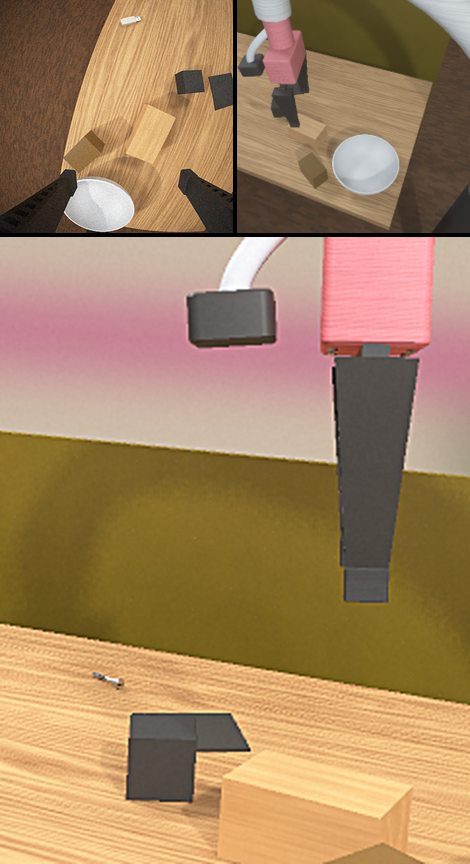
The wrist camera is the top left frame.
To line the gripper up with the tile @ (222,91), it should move 0.23 meters right and 0.11 meters up.
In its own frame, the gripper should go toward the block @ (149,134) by 0.04 meters right and 0.02 meters up.
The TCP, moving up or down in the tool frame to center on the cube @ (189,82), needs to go 0.11 meters up.
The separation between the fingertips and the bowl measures 0.25 meters.
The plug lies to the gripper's right.
